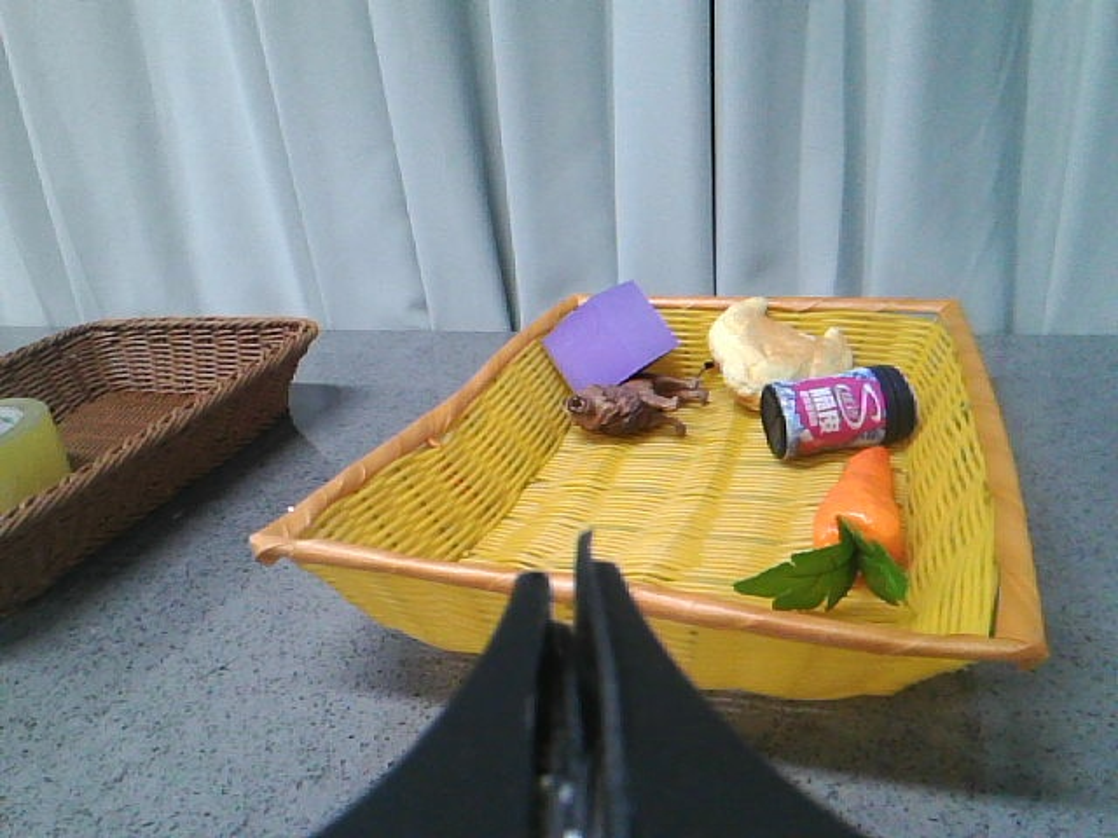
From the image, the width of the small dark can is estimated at 4.4 cm.
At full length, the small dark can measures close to 8.9 cm.
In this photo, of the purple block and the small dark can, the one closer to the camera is the small dark can.
